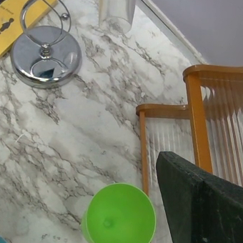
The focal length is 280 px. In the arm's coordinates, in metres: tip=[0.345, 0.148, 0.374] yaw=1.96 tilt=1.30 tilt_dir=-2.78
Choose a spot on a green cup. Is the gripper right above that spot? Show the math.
Green cup: pixel (119, 219)
Spot straight below the gripper: (63, 219)
Gap right in the image ≈ 0.080 m
Gap up in the image ≈ -0.009 m
Image right, in the arm's axes = (cos(yaw), sin(yaw)) = (cos(1.96), sin(1.96)) = (-0.379, 0.925)
Image up, in the arm's axes = (-sin(yaw), cos(yaw)) = (-0.925, -0.379)
Move = gap right × image right + gap up × image up = 0.080 × (-0.379, 0.925) + (-0.009) × (-0.925, -0.379) = (-0.022, 0.077) m
Target = tip + move = (0.345, 0.148) + (-0.022, 0.077) = (0.323, 0.225) m
Distance to move = √((-0.022)² + 0.077²) = 0.080 m
Lined up (within 0.02 m)? 0.080 ≥ 0.02, so no
